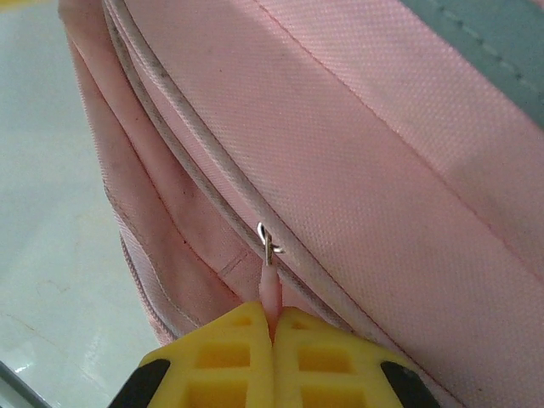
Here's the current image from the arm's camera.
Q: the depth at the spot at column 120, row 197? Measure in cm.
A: 11.0 centimetres
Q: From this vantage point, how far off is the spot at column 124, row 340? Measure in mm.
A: 222 millimetres
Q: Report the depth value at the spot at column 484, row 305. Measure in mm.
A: 65 millimetres
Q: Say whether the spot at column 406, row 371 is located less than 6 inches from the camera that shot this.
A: yes
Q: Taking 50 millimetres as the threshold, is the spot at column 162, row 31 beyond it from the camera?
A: yes
